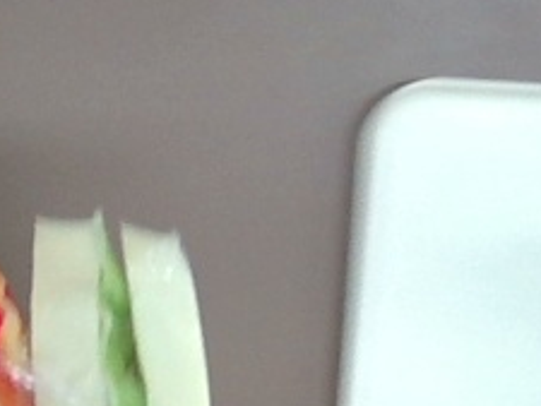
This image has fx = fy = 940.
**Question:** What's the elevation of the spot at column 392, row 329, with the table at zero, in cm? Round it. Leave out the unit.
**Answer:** 0

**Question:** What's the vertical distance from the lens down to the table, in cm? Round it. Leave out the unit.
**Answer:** 47

